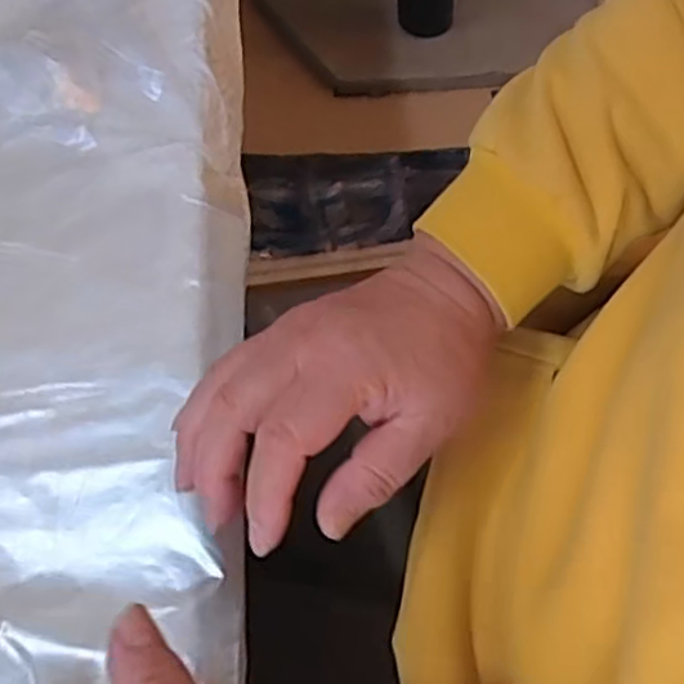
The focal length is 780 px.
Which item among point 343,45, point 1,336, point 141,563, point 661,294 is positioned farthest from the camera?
point 343,45

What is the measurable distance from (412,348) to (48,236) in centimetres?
25.9

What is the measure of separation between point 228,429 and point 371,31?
0.613 metres

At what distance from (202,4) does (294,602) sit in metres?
0.404

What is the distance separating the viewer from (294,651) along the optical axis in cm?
53.9

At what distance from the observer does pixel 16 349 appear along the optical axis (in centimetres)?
45.1

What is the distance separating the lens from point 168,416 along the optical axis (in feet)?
1.383

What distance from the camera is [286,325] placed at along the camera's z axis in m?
0.347

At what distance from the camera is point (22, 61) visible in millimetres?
501

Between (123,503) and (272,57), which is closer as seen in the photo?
(123,503)

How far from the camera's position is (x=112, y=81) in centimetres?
50.3

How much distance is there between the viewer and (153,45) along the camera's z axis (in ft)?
1.697

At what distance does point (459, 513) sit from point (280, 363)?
0.455ft

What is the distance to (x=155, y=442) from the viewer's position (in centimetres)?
41.9

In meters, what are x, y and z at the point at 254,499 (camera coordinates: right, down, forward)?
(-0.031, 0.057, 0.323)

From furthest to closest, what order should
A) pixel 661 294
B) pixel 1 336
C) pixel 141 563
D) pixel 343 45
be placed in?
1. pixel 343 45
2. pixel 1 336
3. pixel 141 563
4. pixel 661 294

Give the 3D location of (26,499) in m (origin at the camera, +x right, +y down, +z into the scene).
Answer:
(-0.148, 0.070, 0.421)

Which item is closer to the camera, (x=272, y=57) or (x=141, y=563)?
(x=141, y=563)

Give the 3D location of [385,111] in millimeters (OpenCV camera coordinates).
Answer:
(46, -242, 786)

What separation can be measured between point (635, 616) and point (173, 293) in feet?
0.969

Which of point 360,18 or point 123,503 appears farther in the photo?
point 360,18

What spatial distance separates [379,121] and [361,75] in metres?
0.058

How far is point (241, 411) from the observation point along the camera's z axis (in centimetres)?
33.2
